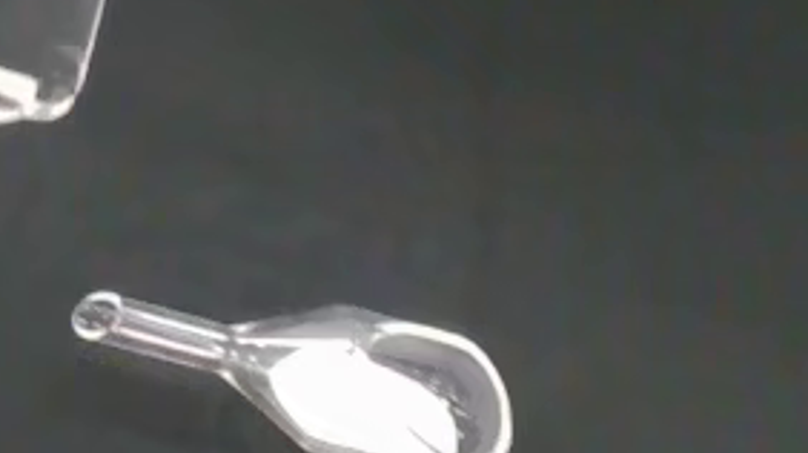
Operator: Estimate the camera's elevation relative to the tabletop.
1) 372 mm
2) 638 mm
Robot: 1
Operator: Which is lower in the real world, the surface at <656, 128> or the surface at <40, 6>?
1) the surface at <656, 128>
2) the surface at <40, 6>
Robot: 1
